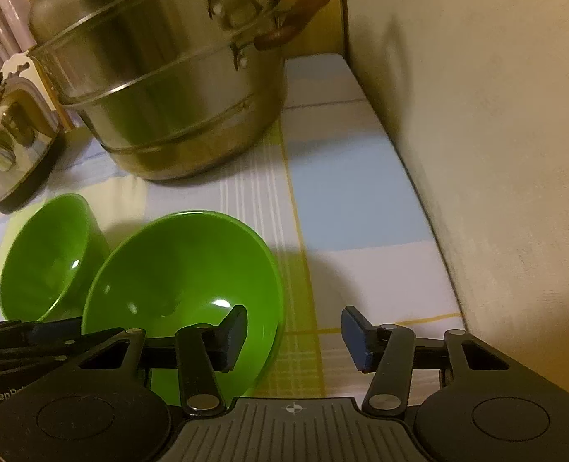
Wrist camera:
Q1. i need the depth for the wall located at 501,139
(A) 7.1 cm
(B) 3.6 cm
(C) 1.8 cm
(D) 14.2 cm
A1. D

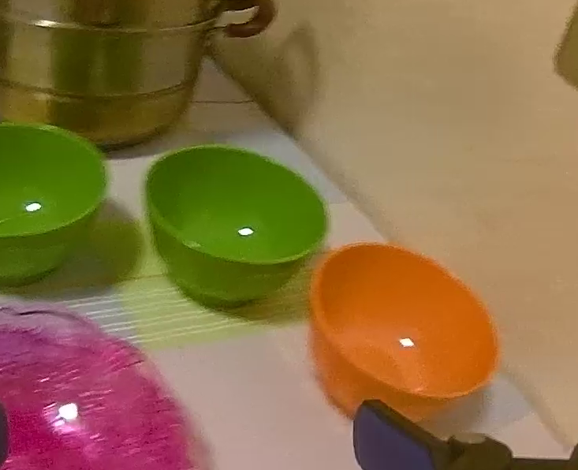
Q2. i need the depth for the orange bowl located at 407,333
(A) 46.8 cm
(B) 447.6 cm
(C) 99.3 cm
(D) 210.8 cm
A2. A

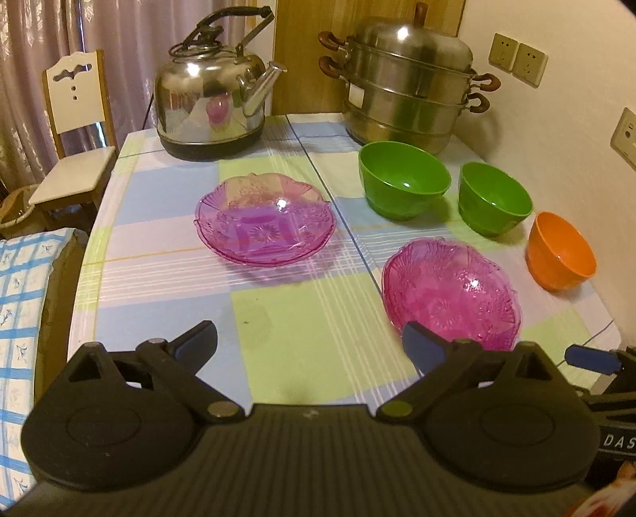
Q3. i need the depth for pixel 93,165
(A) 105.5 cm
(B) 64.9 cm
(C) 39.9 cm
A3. A

